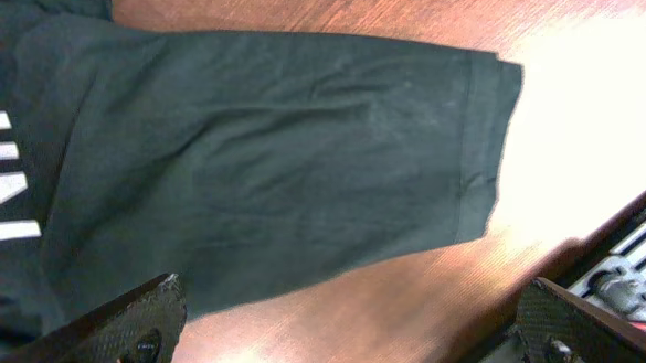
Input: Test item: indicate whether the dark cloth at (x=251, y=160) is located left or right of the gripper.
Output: Left.
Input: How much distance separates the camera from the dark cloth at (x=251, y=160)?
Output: Approximately 0.335 metres.
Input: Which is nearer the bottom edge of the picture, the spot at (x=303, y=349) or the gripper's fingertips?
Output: The spot at (x=303, y=349).
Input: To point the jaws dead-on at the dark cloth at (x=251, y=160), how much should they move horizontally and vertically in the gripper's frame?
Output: Left by 0.094 metres, down by 0.066 metres.
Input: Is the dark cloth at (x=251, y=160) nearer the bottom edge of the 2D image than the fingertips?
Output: No.
